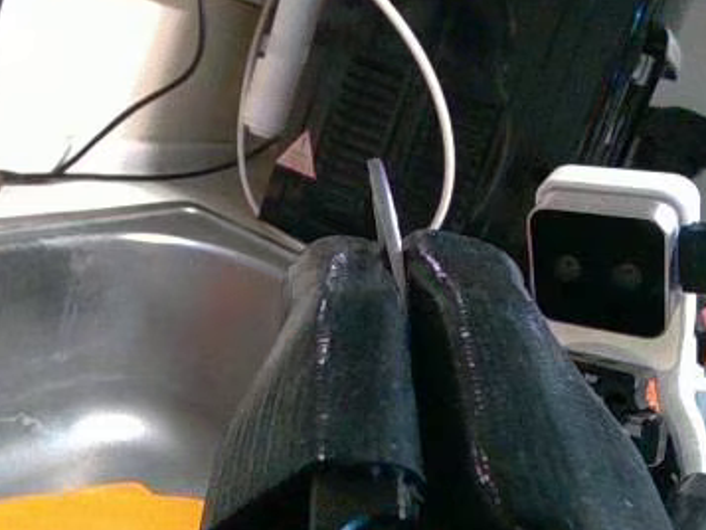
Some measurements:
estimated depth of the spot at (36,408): 23.6 inches
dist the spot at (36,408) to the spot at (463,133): 15.7 inches
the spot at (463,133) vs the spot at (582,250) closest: the spot at (582,250)
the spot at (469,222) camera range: 26.1 inches
